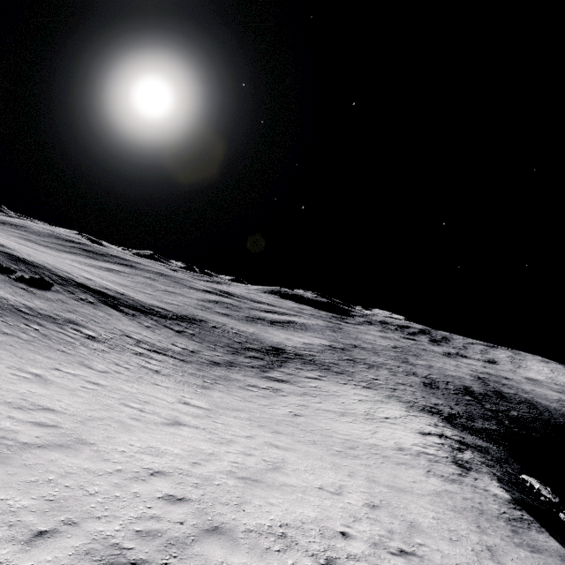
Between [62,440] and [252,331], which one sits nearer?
[62,440]

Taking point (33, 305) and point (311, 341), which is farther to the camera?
point (311, 341)

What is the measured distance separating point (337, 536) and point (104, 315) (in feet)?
91.4

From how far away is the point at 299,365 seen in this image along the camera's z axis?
3547 cm

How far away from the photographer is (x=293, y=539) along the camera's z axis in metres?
5.71

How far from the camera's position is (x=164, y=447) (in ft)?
27.2

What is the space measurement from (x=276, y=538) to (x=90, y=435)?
17.8 ft

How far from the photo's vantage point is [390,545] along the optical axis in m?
6.63

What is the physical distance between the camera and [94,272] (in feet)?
178

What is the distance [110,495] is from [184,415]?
694 centimetres

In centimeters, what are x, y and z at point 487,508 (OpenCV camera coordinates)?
(824, 905, 1134)

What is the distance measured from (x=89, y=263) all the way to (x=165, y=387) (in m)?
72.9

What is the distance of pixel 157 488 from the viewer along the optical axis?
604 cm

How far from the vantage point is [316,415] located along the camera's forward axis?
63.3 ft

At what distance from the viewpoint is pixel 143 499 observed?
5.54 metres

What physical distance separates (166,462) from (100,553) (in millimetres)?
3501

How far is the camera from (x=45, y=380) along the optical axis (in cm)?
1032

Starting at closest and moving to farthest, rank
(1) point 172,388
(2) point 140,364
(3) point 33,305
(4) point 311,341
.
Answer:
(1) point 172,388
(2) point 140,364
(3) point 33,305
(4) point 311,341

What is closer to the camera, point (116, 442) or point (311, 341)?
point (116, 442)

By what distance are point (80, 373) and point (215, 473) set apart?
8851mm

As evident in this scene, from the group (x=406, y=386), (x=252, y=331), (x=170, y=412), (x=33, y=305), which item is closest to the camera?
(x=170, y=412)

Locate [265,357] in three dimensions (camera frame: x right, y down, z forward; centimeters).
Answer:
(-216, 934, 3538)

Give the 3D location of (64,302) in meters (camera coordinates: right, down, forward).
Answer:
(-19.53, 1.78, 25.25)
